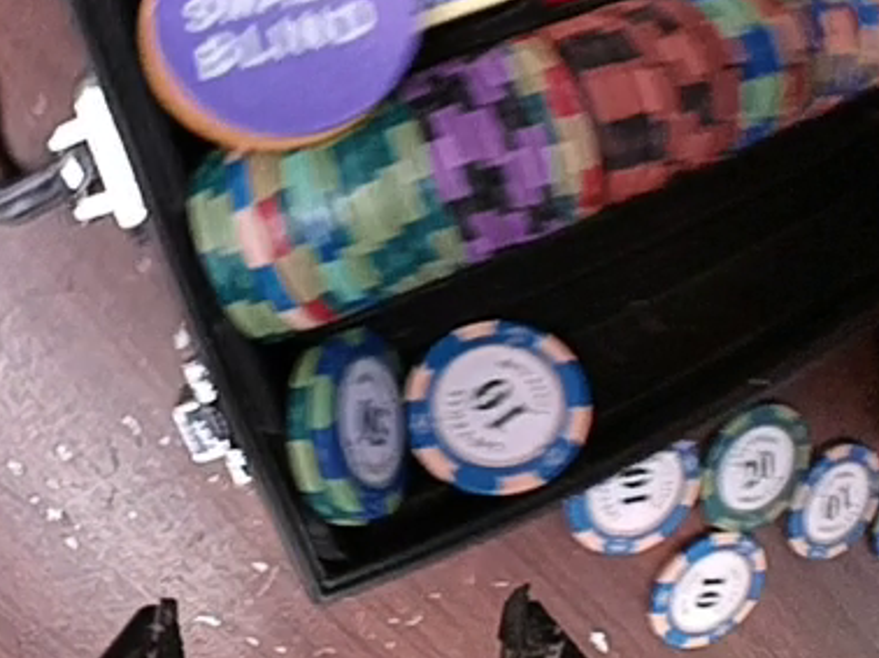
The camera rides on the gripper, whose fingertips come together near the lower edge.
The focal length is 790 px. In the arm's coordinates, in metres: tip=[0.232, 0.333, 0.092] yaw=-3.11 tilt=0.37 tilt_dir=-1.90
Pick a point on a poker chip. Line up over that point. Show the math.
Poker chip: at (496, 394)
Spot straight below the gripper: (306, 495)
Offset right in the image: about 0.044 m
Offset up in the image: about 0.011 m
Image right, in the arm's axes = (cos(yaw), sin(yaw)) = (cos(-3.11), sin(-3.11)) = (-1.000, -0.032)
Image up, in the arm's axes = (-sin(yaw), cos(yaw)) = (0.032, -1.000)
Move = offset right * image right + offset up * image up = 0.044 * (-1.000, -0.032) + 0.011 * (0.032, -1.000) = (-0.044, -0.012) m
New position = tip + move = (0.232, 0.333) + (-0.044, -0.012) = (0.188, 0.321) m
Distance to move = sqrt((-0.044)^2 + (-0.012)^2) = 0.046 m
Lined up already (within 0.02 m)? 0.046 >= 0.02, so no
